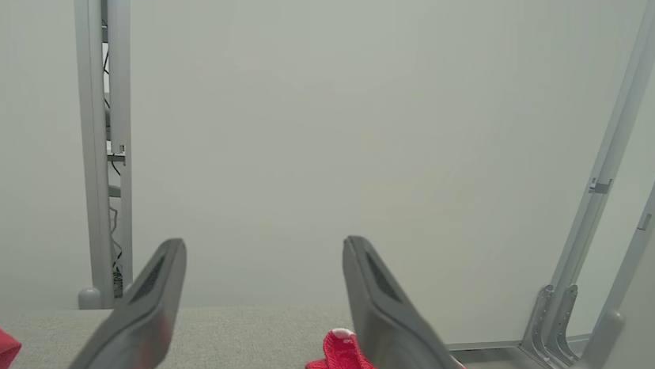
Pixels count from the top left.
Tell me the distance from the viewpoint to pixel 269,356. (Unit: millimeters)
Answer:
347mm
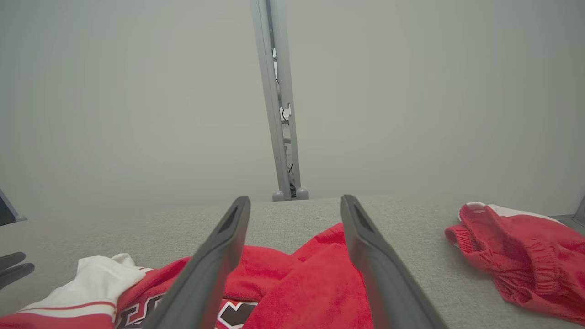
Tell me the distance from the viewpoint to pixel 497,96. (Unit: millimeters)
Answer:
549mm
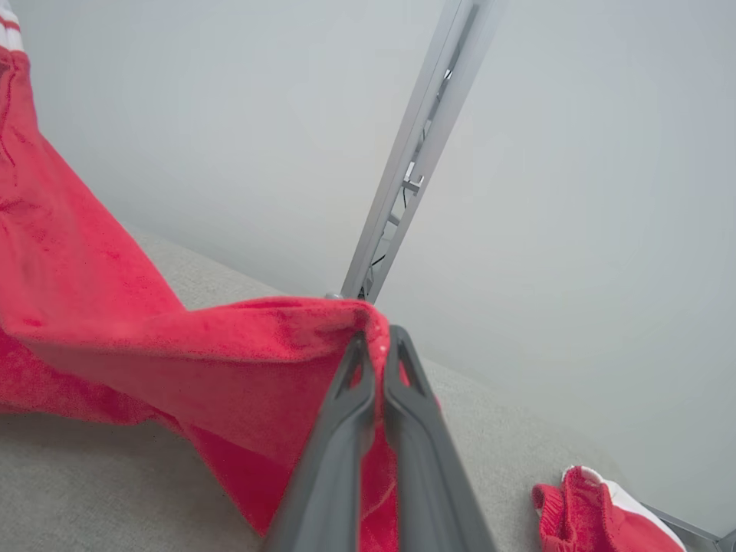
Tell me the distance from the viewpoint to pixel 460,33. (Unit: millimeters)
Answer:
529mm
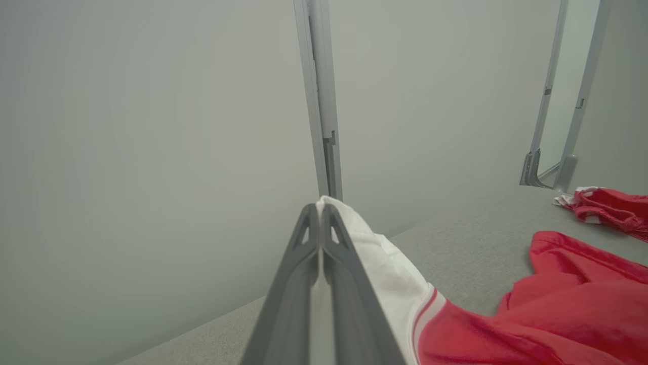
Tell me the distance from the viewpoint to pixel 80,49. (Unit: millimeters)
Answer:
339mm
